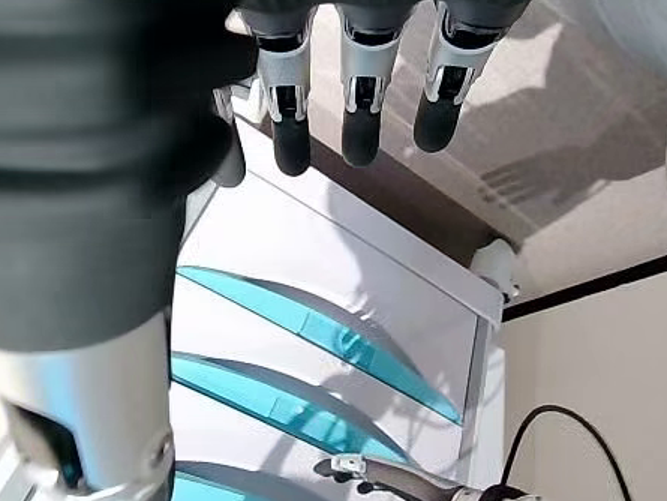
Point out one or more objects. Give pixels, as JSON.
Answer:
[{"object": "cart", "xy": [314, 342]}]

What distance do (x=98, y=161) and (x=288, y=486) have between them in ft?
1.85

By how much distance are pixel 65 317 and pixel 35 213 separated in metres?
0.01

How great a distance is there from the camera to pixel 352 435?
58.5cm

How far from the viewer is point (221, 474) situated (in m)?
0.50

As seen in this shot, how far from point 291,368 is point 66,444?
1.757 ft

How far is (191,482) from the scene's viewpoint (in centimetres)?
48.2

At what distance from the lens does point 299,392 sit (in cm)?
57.5

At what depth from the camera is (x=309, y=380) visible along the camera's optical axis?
1.936 feet

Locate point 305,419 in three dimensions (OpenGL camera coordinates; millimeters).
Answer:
(-35, -208, -562)

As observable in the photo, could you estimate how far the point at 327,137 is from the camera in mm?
884

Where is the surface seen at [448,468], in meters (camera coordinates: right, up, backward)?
(0.166, -0.313, -0.651)

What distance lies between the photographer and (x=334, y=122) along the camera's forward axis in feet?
2.83

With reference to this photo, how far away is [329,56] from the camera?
2.566 feet
